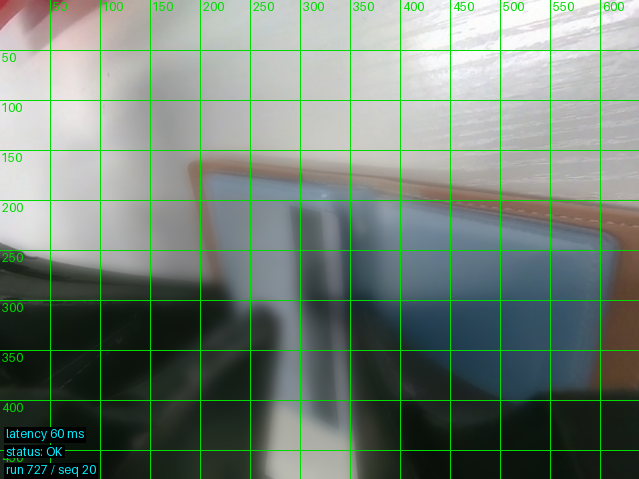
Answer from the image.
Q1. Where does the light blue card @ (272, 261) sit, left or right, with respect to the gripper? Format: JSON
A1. {"result": "left"}

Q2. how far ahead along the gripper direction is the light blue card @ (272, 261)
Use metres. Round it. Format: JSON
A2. {"result_m": 0.02}

